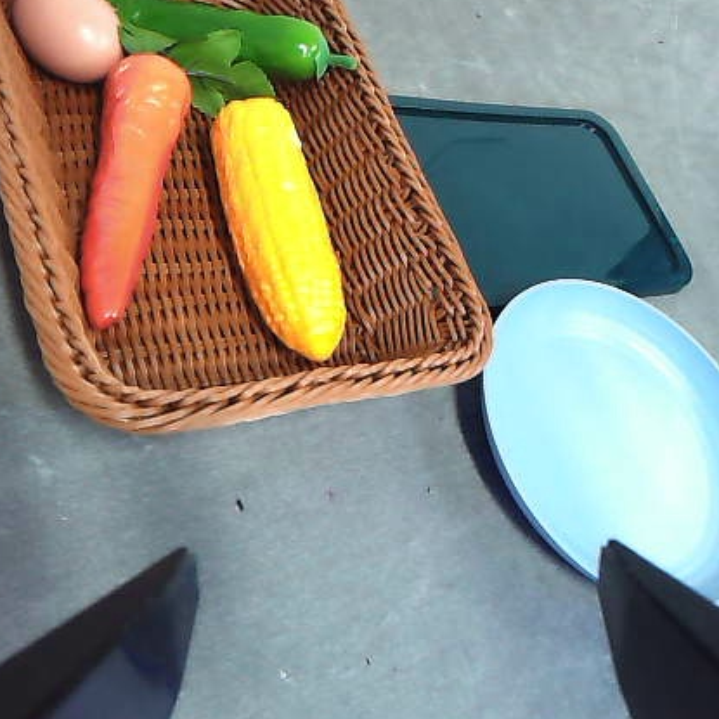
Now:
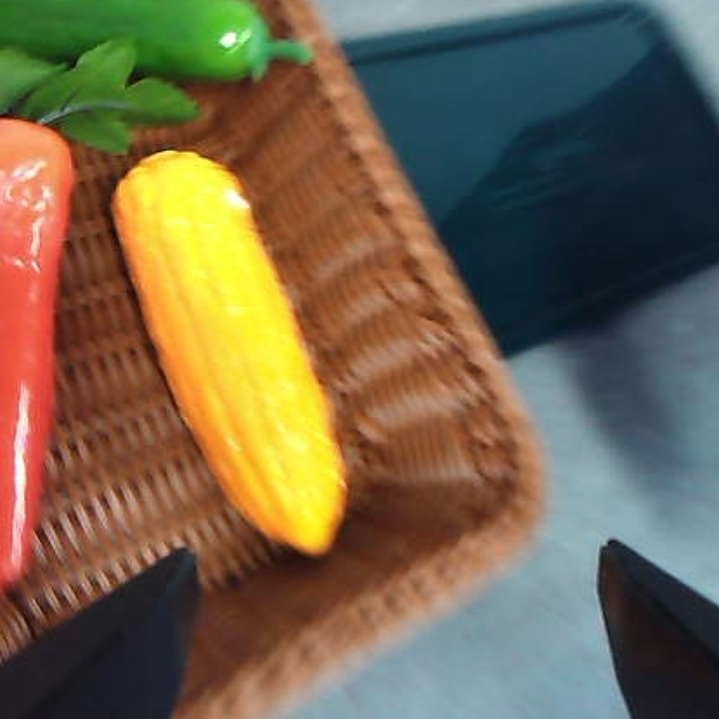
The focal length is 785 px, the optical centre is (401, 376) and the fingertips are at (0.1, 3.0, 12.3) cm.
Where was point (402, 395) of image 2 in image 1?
[397, 289]
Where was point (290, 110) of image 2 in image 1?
[339, 102]
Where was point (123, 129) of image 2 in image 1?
[221, 99]
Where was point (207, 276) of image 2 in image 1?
[272, 163]
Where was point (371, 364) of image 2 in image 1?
[376, 269]
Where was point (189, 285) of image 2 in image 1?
[260, 167]
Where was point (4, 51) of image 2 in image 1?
[157, 33]
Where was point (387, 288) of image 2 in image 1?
[393, 214]
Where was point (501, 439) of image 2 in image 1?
[465, 311]
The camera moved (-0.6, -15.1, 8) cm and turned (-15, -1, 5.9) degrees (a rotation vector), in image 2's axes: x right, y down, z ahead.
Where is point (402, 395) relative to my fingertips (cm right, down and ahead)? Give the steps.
In image 1: (397, 289)
Lens distortion: small
With the camera's turn undone = (397, 289) rotated by (15, 1, -5.9) degrees = (390, 70)
Parallax in y = 70 − 395 = -325 px
Pixels from centre = 70 − 376 = -306 px
Depth = (focal length × move down − pixels from centre × move ahead) ÷ parallax = (785 × (-15.1) − (-306) × 8) ÷ (-325) = (-11853.5 − (-2448)) ÷ (-325) = -9405.5 ÷ (-325) = 28.9 cm
Right of the camera = (x − centre x) × depth ÷ focal length = (402 − 401) × 28.9 ÷ 785 = 0.0 cm
Down from the camera = (y − centre y) × depth ÷ focal length = (395 − 376) × 28.9 ÷ 785 = 0.7 cm
Offset = (right, down, depth) − fingertips = (0.0, 0.7, 28.9) − (0.1, 3.0, 12.3) = (-0.1, -2.3, 16.6) cm
Between the fingers? no
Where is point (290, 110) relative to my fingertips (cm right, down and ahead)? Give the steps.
In image 1: (339, 102)
Lens distortion: small
With the camera's turn undone = (339, 102) rotated by (15, 1, -5.9) degrees = (302, -148)
Parallax in y = -148 − 110 = -258 px
Pixels from centre = -148 − 376 = -524 px
Depth = (focal length × move down − pixels from centre × move ahead) ÷ parallax = (785 × (-15.1) − (-524) × 8) ÷ (-258) = (-11853.5 − (-4192)) ÷ (-258) = -7661.5 ÷ (-258) = 29.7 cm
Right of the camera = (x − centre x) × depth ÷ focal length = (290 − 401) × 29.7 ÷ 785 = -4.2 cm
Down from the camera = (y − centre y) × depth ÷ focal length = (110 − 376) × 29.7 ÷ 785 = -10.1 cm
Offset = (right, down, depth) − fingertips = (-4.2, -10.1, 29.7) − (0.1, 3.0, 12.3) = (-4.3, -13.1, 17.4) cm
Between the fingers? no
